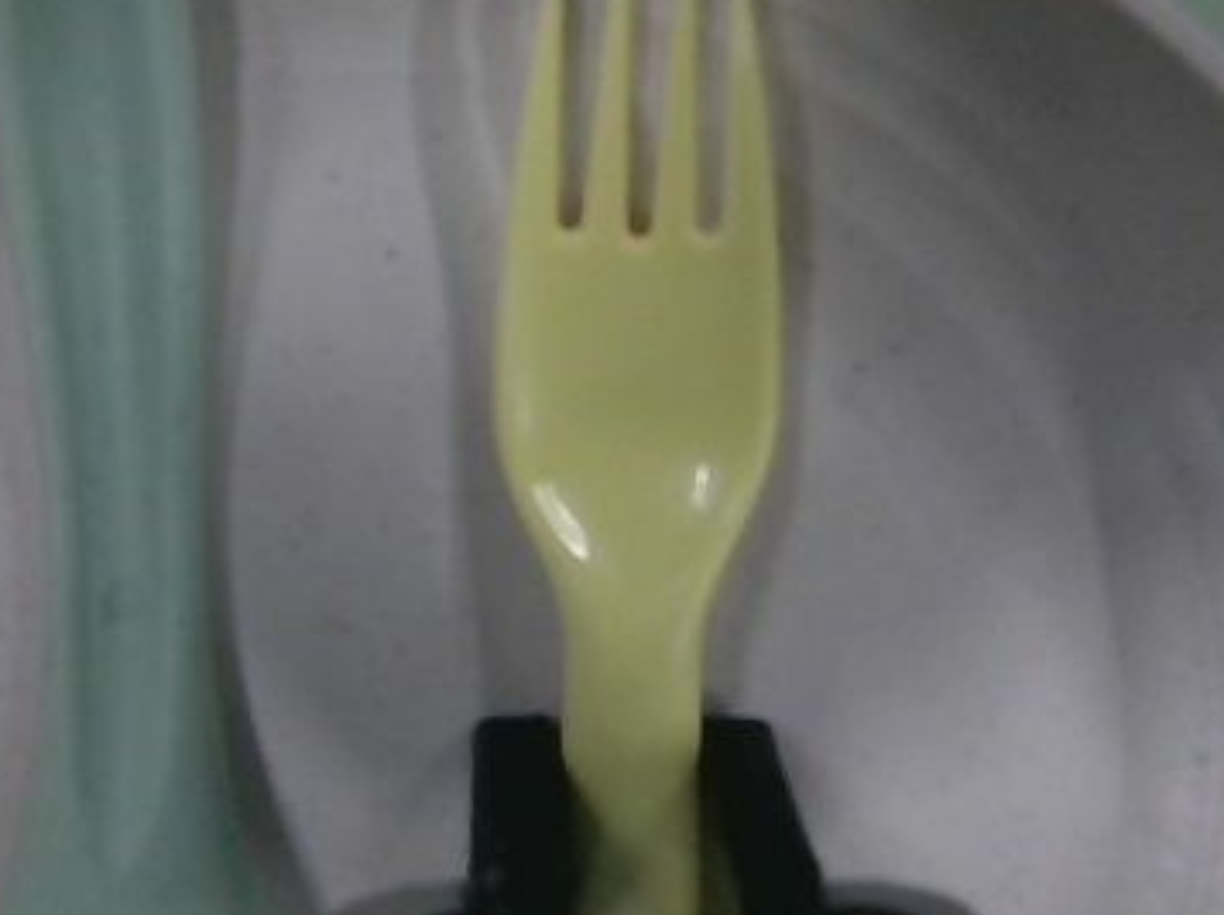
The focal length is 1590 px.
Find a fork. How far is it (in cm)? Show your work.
Position in the image: (639, 316)
Edges: (522, 515), (745, 515)
Span in the image = 745 - 522 = 223 px
Real span ≈ 2.0 cm
Distance from the camera = focal length · real span / span in the image = 1590 · 2.0 / 223 = 14.3 cm
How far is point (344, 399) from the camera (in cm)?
14.7
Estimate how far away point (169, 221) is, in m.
0.138
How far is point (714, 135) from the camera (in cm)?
14.0
